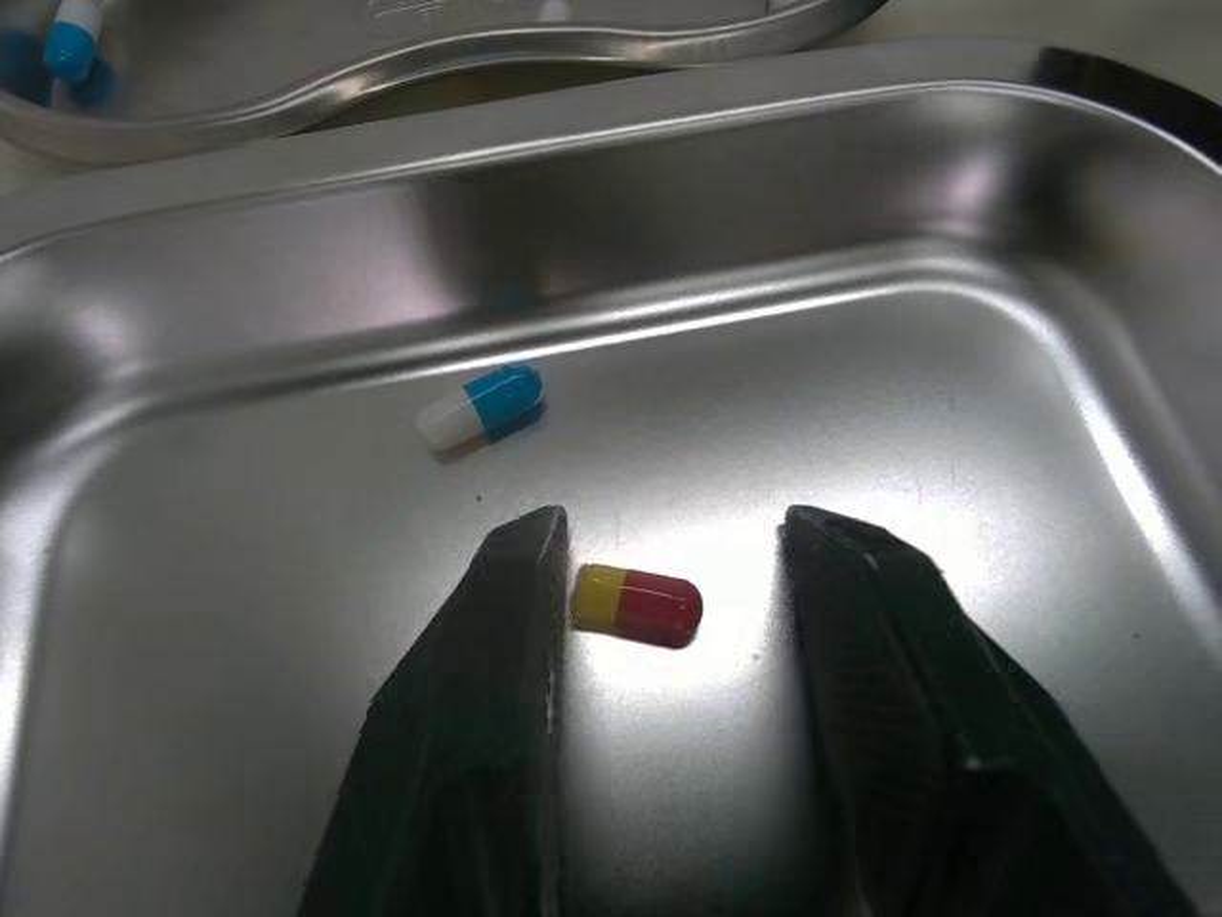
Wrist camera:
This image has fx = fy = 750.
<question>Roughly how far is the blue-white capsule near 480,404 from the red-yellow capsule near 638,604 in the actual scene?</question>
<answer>about 3.7 cm</answer>
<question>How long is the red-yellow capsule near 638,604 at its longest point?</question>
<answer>about 1.7 cm</answer>
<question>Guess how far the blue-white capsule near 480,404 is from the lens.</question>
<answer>about 10.8 cm</answer>
